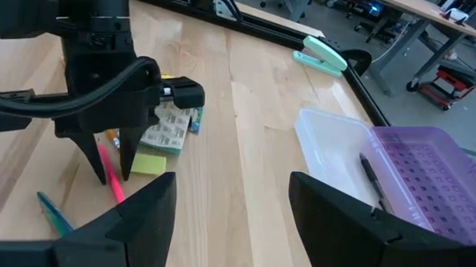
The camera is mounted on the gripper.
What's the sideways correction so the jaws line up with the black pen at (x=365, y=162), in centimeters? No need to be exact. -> 24 centimeters right
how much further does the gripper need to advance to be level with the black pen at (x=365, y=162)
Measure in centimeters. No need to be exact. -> 30 centimeters
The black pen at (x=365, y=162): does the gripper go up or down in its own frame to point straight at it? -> down
